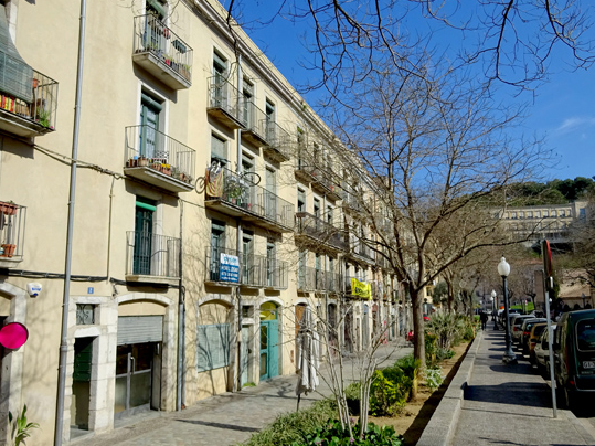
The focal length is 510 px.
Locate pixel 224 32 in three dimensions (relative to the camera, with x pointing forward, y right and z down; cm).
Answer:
(1698, -241, -630)

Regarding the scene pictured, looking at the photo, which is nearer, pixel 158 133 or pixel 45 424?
pixel 45 424

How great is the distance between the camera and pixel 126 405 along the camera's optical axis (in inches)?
483

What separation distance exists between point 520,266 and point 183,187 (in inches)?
1661

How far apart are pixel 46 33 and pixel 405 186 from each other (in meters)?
9.45

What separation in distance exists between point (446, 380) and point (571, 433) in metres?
6.74

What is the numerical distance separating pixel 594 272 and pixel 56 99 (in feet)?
147

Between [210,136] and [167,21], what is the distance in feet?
12.0

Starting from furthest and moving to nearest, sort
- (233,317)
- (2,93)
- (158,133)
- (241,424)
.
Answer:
(233,317), (158,133), (241,424), (2,93)

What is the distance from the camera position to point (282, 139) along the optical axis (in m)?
20.6

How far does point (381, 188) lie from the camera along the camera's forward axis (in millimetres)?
14930

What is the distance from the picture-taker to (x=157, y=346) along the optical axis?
528 inches

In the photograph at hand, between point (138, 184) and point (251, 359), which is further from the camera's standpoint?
point (251, 359)

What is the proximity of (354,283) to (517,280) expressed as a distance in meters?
36.9

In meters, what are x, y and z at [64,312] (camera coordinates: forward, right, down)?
(10.09, -4.57, 1.77)

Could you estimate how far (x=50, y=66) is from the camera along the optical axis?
1008cm

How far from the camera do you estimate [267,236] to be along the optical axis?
66.2 ft

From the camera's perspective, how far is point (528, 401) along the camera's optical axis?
1158cm

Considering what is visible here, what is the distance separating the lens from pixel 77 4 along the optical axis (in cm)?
1084

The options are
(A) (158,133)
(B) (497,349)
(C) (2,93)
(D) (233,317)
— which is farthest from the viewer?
(B) (497,349)

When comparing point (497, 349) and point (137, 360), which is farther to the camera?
point (497, 349)

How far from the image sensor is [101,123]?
11.5 meters

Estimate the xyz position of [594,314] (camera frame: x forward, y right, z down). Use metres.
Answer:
(10.95, 6.35, 1.95)
